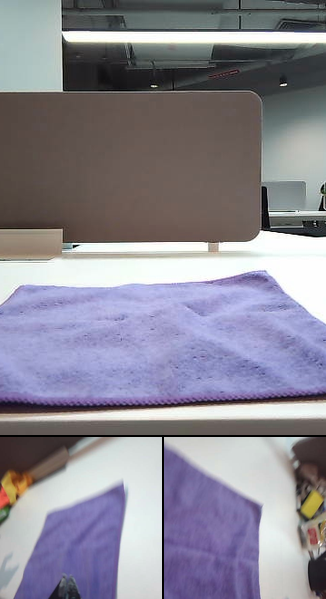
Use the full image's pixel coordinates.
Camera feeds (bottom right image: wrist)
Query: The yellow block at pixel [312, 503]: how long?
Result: Approx. 11.5cm.
